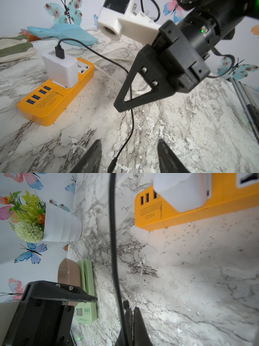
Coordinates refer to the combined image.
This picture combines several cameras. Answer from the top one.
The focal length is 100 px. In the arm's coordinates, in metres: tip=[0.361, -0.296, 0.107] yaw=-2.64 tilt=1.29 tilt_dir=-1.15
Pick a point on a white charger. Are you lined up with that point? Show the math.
White charger: at (59, 69)
Going straight down, the gripper lands at: (114, 163)
Error right in the picture ≈ -0.117 m
Error up in the picture ≈ 0.110 m
Picture right, in the arm's axes = (cos(yaw), sin(yaw)) = (cos(-2.64), sin(-2.64)) = (-0.877, -0.481)
Picture up, in the arm's axes = (-sin(yaw), cos(yaw)) = (0.481, -0.877)
Move = error right × picture right + error up × picture up = -0.117 × (-0.877, -0.481) + 0.110 × (0.481, -0.877) = (0.156, -0.040) m
Target = tip + move = (0.361, -0.296) + (0.156, -0.040) = (0.517, -0.336) m
Length of the move = √(0.156² + (-0.040)²) = 0.161 m
Lined up (within 0.02 m)? 0.161 ≥ 0.02, so no
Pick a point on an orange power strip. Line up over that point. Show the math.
Orange power strip: at (52, 102)
Going straight down, the gripper lands at: (114, 163)
Error right in the picture ≈ -0.120 m
Error up in the picture ≈ 0.072 m
Picture right, in the arm's axes = (cos(yaw), sin(yaw)) = (cos(-2.64), sin(-2.64)) = (-0.877, -0.481)
Picture up, in the arm's axes = (-sin(yaw), cos(yaw)) = (0.481, -0.877)
Move = error right × picture right + error up × picture up = -0.120 × (-0.877, -0.481) + 0.072 × (0.481, -0.877) = (0.140, -0.005) m
Target = tip + move = (0.361, -0.296) + (0.140, -0.005) = (0.501, -0.301) m
Length of the move = √(0.140² + (-0.005)²) = 0.140 m
Already lined up (within 0.02 m)? 0.140 ≥ 0.02, so no
